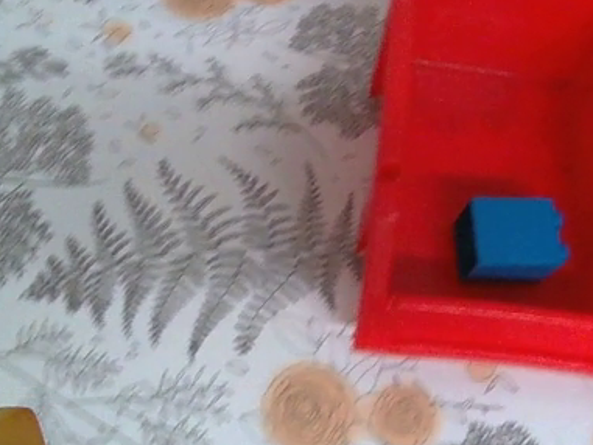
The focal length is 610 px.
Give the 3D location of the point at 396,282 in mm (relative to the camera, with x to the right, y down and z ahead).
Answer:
(47, 28, 283)

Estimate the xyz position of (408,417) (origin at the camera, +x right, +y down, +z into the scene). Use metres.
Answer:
(0.049, 0.086, 0.264)

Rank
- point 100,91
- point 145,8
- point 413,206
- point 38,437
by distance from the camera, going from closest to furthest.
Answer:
point 38,437
point 413,206
point 100,91
point 145,8

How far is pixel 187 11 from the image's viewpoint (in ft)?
1.141

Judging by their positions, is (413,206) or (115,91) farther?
(115,91)

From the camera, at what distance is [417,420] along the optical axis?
26.4 centimetres

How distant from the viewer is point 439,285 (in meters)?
0.284

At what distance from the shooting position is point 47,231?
0.294 meters

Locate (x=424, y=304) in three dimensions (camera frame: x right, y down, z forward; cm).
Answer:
(5.0, 3.2, 23.7)

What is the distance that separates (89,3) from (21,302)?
0.174m

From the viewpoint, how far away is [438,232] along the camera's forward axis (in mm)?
295

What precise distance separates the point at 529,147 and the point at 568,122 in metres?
0.027

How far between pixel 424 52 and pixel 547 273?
13.5cm

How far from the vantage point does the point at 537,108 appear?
0.323 meters

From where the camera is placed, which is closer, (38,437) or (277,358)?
(38,437)

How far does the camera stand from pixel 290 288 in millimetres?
286

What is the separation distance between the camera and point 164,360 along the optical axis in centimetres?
27.2

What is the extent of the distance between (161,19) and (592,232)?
25.6 cm

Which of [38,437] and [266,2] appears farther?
[266,2]

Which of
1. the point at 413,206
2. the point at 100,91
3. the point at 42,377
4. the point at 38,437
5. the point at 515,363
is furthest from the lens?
the point at 100,91

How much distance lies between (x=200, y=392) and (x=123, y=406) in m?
0.032

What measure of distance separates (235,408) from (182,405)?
0.074 ft

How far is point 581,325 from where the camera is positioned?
0.236 m
